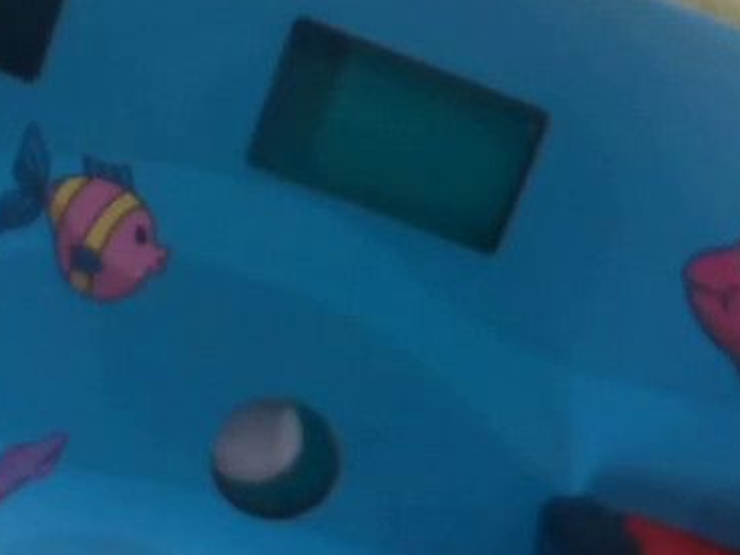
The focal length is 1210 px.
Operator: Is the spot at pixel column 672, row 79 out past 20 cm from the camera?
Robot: no
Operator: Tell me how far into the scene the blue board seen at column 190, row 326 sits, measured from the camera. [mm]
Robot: 119 mm
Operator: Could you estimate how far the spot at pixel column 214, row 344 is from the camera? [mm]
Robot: 119 mm
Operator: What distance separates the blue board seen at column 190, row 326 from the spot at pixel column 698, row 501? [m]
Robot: 0.055 m
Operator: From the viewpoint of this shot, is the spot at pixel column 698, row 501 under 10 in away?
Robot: yes
